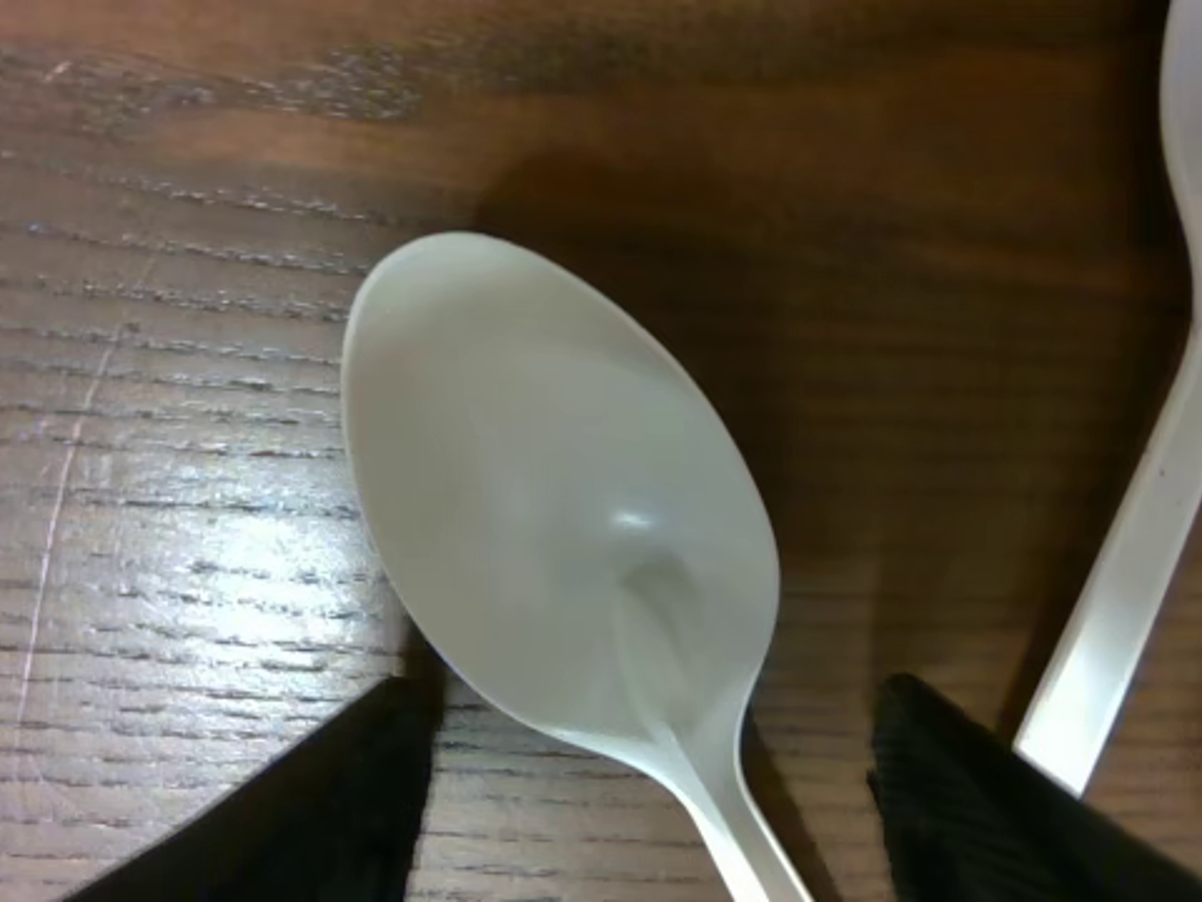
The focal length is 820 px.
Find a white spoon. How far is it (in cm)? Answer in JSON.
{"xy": [554, 504], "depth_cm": 8.7}
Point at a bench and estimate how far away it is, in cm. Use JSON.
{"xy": [93, 374], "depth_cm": 8.5}
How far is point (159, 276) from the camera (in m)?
0.083
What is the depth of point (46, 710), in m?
0.097
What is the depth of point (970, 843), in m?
0.072
